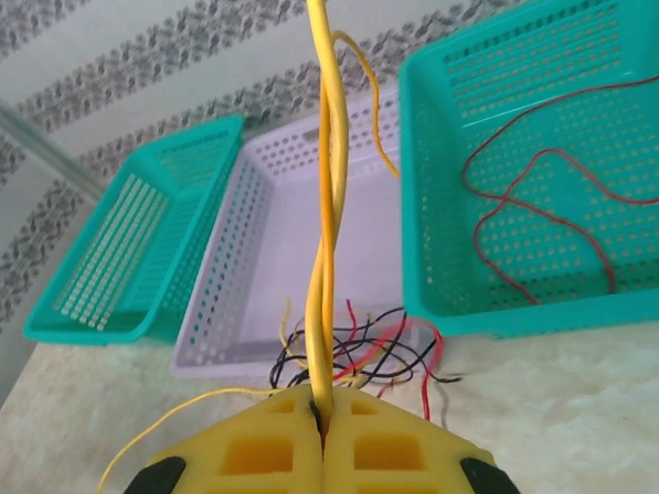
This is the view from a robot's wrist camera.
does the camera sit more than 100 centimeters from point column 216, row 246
no
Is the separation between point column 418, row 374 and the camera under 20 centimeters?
no
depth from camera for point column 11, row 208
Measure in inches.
about 31 inches
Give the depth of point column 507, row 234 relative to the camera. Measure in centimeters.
about 42 centimeters
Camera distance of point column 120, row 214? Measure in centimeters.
about 69 centimeters
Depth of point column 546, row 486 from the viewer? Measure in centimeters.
about 30 centimeters
